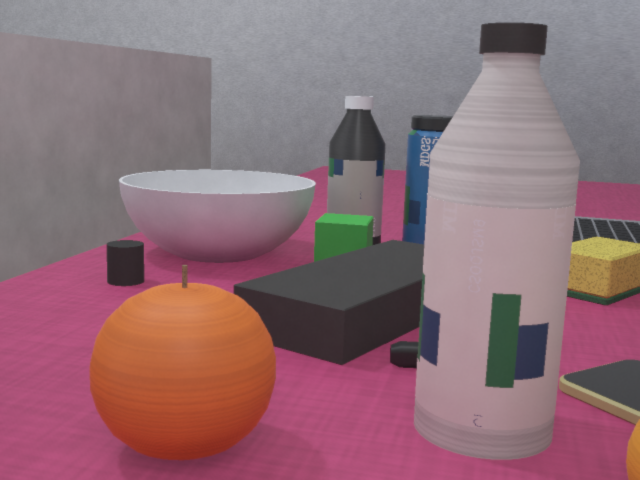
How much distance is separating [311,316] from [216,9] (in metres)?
3.741

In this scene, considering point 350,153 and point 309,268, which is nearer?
point 309,268

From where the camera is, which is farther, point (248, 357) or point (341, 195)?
point (341, 195)

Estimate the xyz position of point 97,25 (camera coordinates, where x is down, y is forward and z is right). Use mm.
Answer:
(-1270, 4483, -1317)

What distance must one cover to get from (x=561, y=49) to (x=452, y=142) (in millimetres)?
2899

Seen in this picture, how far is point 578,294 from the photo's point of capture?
0.641 metres

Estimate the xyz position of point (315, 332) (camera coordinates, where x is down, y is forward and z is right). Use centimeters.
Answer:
(5.8, 47.8, -0.3)

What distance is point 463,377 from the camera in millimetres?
353

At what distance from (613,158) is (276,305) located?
9.036 feet

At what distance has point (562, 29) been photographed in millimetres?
2996

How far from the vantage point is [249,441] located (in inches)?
14.39

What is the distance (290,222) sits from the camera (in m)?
0.716

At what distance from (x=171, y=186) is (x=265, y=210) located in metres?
0.186

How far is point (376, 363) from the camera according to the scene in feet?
1.561

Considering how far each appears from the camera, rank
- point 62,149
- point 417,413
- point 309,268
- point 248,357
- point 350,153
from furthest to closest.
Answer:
point 62,149
point 350,153
point 309,268
point 417,413
point 248,357

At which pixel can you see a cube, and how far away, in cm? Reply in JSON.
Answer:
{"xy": [341, 234], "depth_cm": 69.5}

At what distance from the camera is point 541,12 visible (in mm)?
3032

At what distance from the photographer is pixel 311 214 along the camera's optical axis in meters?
1.031

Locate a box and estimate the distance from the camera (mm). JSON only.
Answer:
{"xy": [341, 301], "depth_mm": 480}
